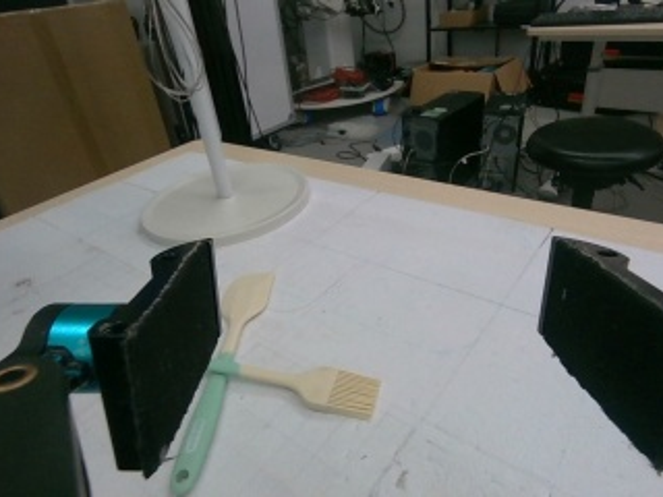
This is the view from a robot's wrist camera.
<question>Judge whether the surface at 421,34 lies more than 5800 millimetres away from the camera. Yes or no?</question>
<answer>no</answer>
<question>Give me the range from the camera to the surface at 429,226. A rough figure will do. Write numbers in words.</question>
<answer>four hundred sixty-two millimetres</answer>
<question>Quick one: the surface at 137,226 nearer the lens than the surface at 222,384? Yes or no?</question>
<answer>no</answer>
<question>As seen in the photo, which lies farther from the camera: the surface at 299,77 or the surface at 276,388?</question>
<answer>the surface at 299,77</answer>
